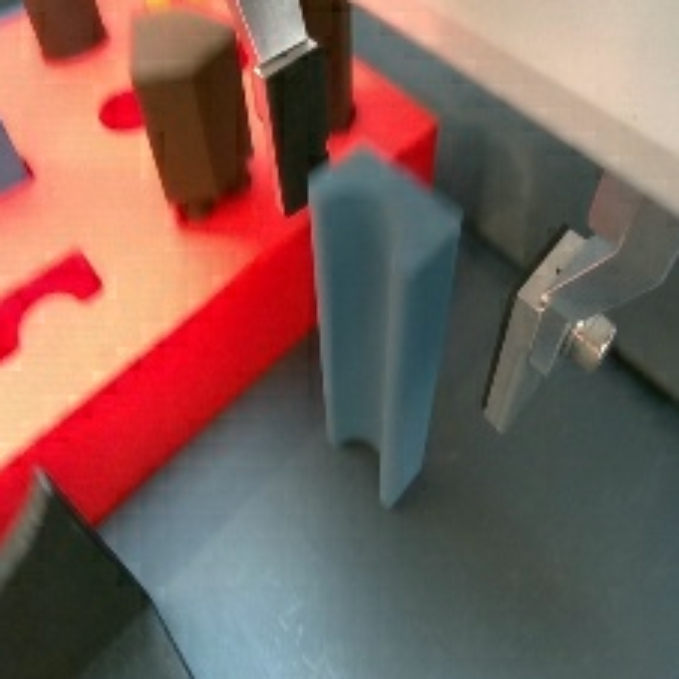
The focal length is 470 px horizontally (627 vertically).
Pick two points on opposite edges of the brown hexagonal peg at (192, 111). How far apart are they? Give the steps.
Physical span ≈ 3.7 cm
Edges: (145, 119), (242, 103)
Span in the image = √((242 − 145)² + (119 − 103)²) = 98 px
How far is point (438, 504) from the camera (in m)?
0.194
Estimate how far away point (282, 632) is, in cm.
17.0
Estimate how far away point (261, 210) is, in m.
0.200
